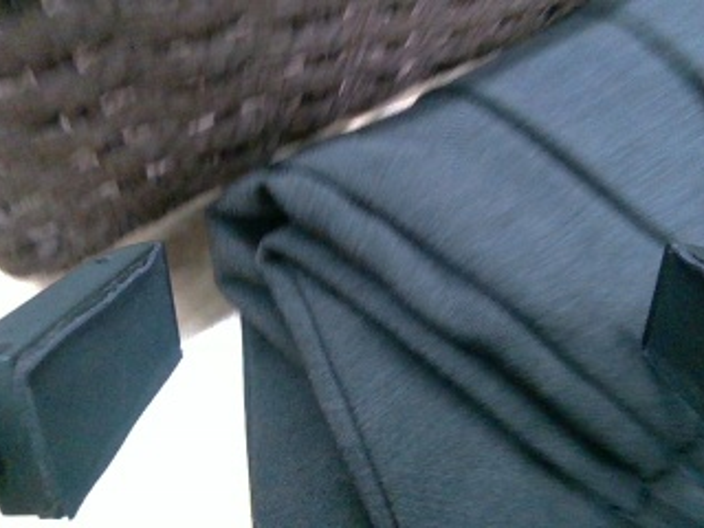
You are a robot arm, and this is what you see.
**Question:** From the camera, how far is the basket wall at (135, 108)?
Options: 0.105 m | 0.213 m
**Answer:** 0.105 m

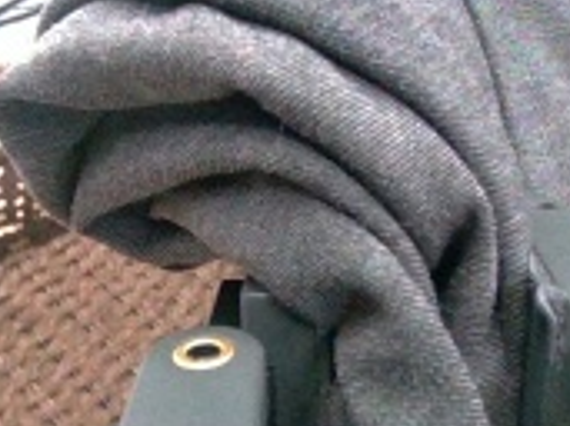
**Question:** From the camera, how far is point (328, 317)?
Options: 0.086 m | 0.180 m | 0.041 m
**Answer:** 0.086 m

